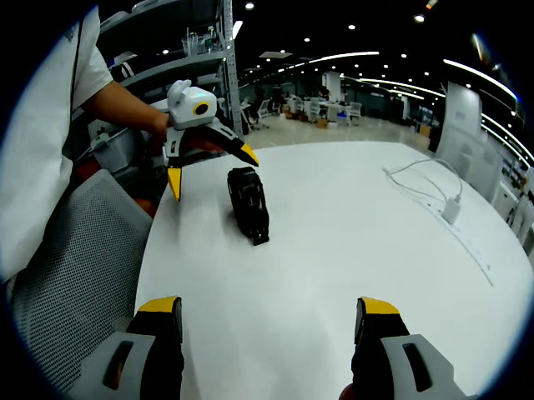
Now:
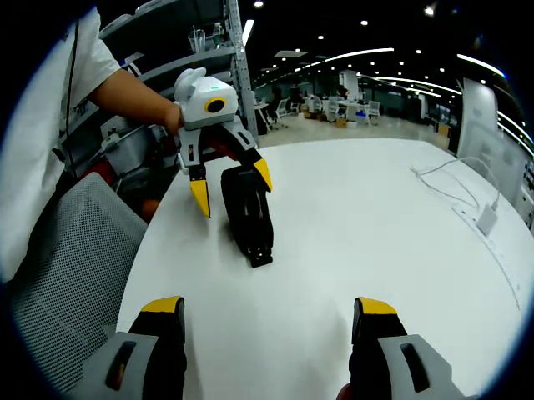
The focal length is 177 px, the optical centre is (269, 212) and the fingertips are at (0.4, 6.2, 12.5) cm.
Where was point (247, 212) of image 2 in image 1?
[252, 203]
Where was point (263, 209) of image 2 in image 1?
[262, 202]
